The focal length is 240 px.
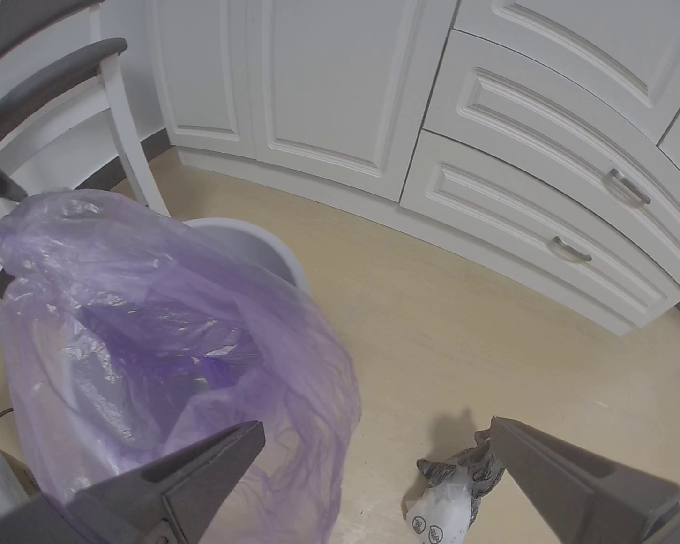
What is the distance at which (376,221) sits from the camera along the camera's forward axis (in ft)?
2.057

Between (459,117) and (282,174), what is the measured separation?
456 millimetres

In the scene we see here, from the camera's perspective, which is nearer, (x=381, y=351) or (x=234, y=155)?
(x=381, y=351)

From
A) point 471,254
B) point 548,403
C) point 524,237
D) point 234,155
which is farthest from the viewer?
point 234,155

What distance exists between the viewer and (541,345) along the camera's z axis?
1.378 ft

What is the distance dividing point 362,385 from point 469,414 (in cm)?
19.5

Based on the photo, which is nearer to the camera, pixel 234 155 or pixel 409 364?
pixel 409 364

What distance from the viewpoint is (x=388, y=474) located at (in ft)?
0.905

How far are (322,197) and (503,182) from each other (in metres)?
0.438

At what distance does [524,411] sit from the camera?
1.077 ft

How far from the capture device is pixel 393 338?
423 millimetres

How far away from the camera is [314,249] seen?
1.814ft

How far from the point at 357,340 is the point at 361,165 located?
0.375 meters

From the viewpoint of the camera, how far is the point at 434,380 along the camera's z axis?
0.372 meters

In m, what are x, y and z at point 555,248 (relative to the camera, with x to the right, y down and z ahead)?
(0.467, -0.066, 0.413)

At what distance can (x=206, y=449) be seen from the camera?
0.058m

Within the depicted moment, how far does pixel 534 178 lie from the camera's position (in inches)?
13.92

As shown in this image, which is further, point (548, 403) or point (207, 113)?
point (207, 113)

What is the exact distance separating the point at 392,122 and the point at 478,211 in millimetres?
253

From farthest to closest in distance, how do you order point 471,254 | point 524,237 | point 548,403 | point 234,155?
point 234,155
point 471,254
point 524,237
point 548,403

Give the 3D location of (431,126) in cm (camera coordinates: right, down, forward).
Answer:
(15.8, -27.0, 39.3)

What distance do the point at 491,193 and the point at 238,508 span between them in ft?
2.228

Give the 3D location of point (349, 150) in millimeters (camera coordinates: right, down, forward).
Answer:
(17, -265, 508)
